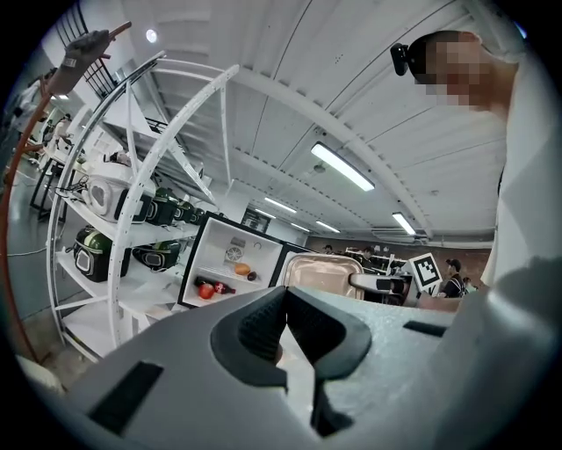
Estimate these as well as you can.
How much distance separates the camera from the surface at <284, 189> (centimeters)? ~398.0 centimeters
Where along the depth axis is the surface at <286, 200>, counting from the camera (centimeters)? ~455.5 centimeters
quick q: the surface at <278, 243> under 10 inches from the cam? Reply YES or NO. NO
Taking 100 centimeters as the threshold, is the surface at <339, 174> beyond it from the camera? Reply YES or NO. YES
